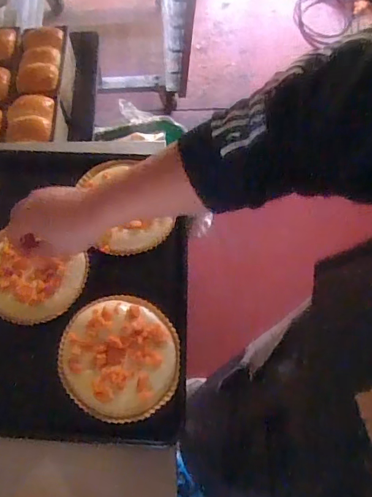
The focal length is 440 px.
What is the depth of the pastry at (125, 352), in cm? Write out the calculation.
Edges: (120, 295), (120, 423)
Actual size ≈ 15.9 cm
Size in the image = 423 - 295 = 128 px
Distance from the camera = focal length * actual size / size in the image = 440 * 15.9 / 128 = 54.7 cm
